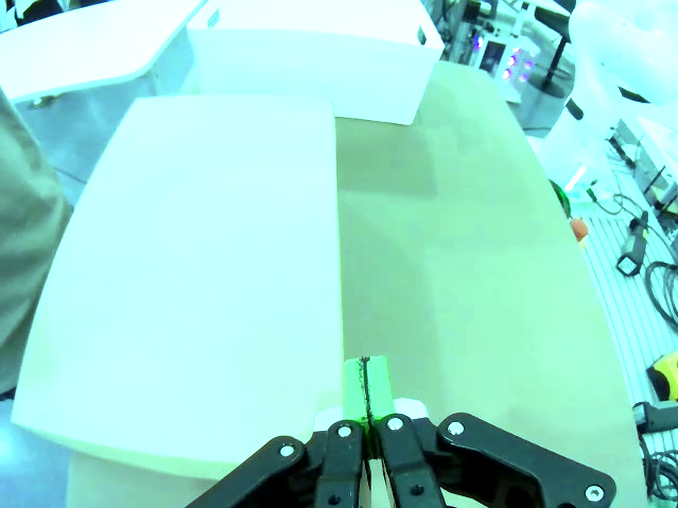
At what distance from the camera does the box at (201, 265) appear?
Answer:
Approximately 9.6 inches.
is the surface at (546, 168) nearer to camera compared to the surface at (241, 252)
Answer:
no
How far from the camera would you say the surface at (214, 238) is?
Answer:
10.1 inches, roughly.
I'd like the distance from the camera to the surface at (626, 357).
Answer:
About 20.3 inches.
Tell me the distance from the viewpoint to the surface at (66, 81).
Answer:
Maybe 23.7 inches.
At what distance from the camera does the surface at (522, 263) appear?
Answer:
The depth is 17.2 inches.
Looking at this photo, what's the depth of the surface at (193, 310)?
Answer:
8.8 inches, roughly.
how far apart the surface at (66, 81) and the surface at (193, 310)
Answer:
Just about 28.9 inches.
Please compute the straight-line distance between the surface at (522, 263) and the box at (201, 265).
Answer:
About 14.7 inches, straight-line.
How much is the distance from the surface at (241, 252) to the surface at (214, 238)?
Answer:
Roughly 0.9 inches.
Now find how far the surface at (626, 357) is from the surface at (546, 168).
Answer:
They're about 16.3 inches apart.
